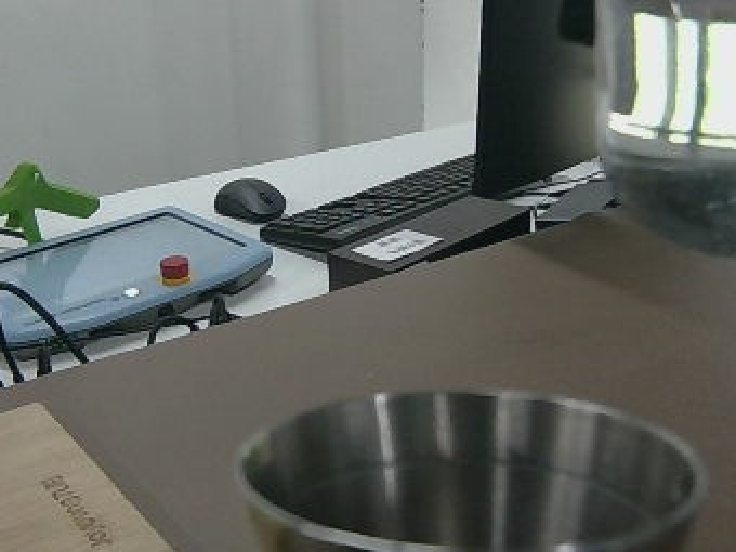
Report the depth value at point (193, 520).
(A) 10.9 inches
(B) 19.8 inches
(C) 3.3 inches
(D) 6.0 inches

B

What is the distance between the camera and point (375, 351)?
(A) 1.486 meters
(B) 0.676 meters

B

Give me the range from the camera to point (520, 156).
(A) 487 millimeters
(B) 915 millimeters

B

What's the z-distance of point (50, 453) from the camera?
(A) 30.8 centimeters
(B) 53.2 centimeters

B

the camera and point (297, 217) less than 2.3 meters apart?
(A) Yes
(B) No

A

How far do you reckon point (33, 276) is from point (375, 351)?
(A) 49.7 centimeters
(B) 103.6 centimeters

A

